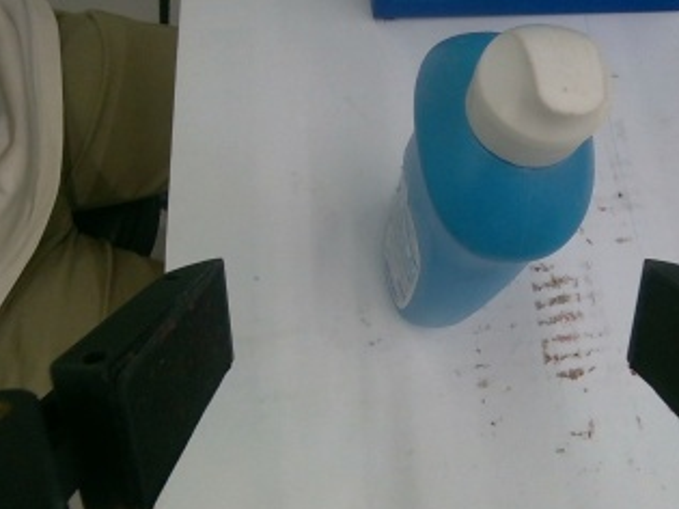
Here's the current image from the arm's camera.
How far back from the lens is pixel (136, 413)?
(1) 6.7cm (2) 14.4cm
(1) 6.7cm
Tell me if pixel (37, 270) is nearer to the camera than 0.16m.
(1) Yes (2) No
(2) No
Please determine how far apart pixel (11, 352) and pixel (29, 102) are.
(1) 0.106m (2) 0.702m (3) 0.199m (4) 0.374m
(3) 0.199m
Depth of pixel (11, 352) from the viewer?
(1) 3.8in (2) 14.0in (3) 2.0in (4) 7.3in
(2) 14.0in
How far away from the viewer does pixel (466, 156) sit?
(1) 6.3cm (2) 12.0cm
(2) 12.0cm
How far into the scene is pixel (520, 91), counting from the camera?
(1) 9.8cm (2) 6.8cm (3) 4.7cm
(1) 9.8cm
